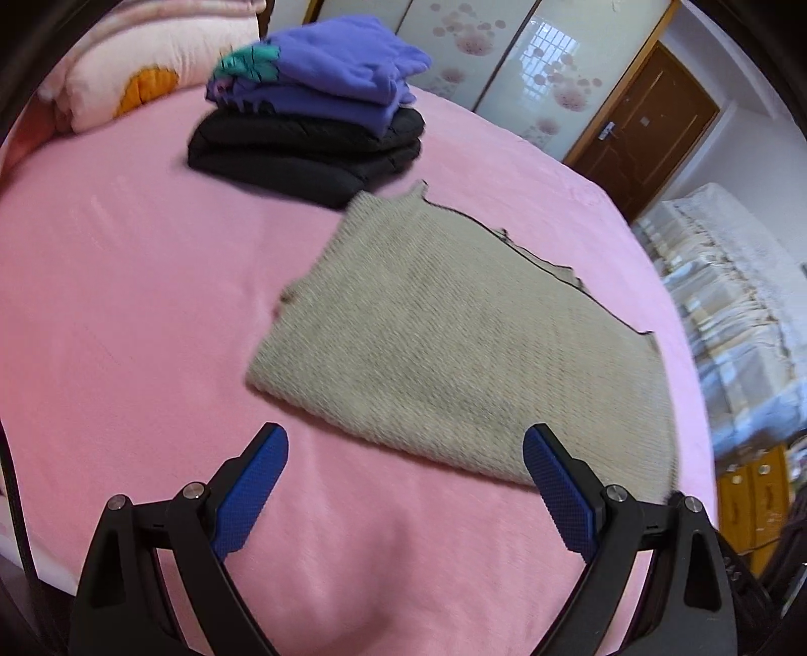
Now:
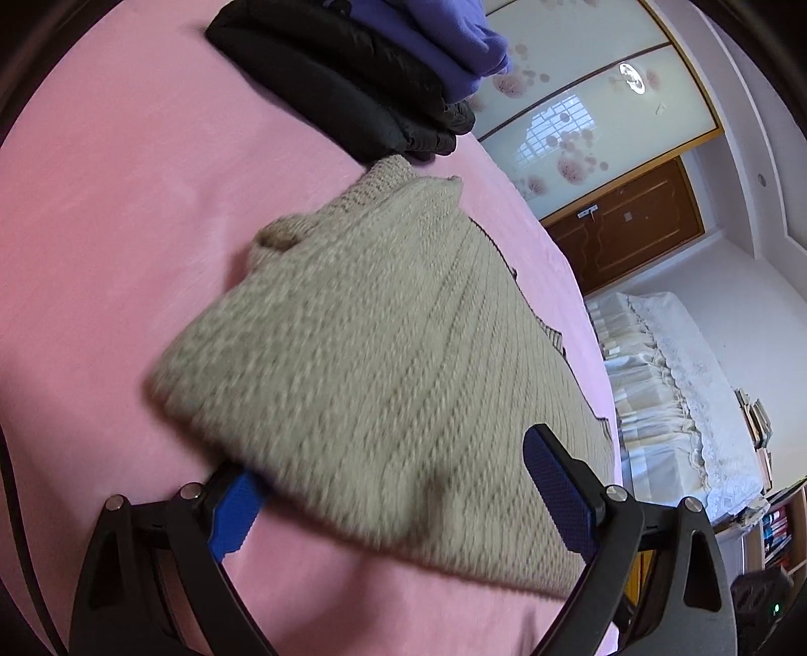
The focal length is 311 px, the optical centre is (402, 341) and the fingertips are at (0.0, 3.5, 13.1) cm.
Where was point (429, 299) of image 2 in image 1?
[397, 292]
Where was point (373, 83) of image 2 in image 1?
[319, 152]
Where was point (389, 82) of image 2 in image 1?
[328, 147]
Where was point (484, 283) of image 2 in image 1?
[446, 260]
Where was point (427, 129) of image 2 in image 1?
[377, 161]
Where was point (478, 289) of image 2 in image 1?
[439, 268]
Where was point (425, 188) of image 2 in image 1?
[376, 218]
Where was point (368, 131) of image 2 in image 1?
[332, 189]
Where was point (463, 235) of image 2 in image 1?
[426, 231]
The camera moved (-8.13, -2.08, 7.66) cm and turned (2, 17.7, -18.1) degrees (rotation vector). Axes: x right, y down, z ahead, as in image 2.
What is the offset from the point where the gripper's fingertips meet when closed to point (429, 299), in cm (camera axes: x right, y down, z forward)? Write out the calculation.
In image 1: (397, 292)
Lens distortion: small
Corrected for the turn = (397, 292) rotated by (-2, -17.7, 18.1) degrees = (314, 286)
Disparity in x = 314 - 429 = -115 px
Pixels from centre = 314 - 402 = -88 px
Depth = (focal length * move right - pixels from centre * move ahead) / disparity = (311 * (-8.13) - (-88) * 7.66) / (-115) = (-2528.43 - (-674.08)) / (-115) = -1854.35 / (-115) = 16.1 cm
Right of the camera = (x - centre x) * depth / focal length = (429 - 402) * 16.1 / 311 = 1.4 cm
Down from the camera = (y - centre y) * depth / focal length = (299 - 341) * 16.1 / 311 = -2.2 cm
From the fingertips = (right, down, depth) - fingertips = (1.4, -2.2, 16.1) - (0.0, 3.5, 13.1) = (1.4, -5.7, 3.0) cm
Between the fingers? no
